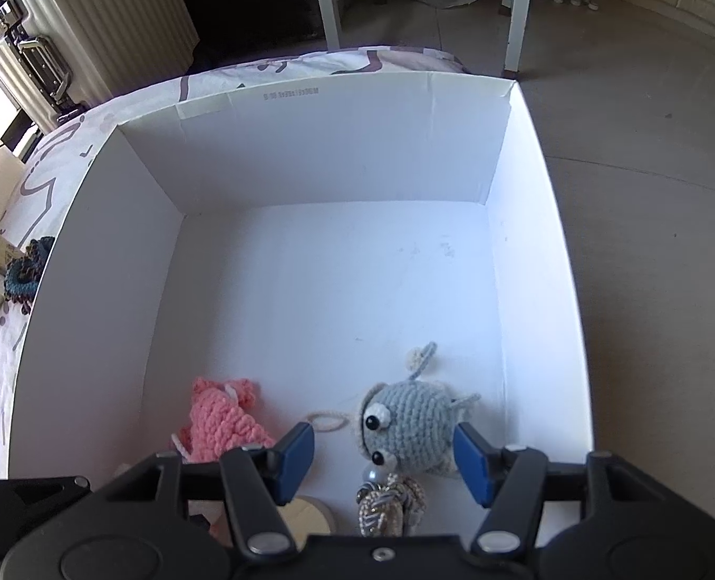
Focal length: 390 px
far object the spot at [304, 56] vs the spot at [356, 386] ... The spot at [304, 56].
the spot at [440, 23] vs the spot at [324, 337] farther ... The spot at [440, 23].
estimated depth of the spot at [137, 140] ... 23.6 centimeters.
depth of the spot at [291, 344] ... 25.8 centimeters.
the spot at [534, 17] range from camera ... 76.3 centimeters.
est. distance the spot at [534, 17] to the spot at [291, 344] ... 103.8 centimeters.
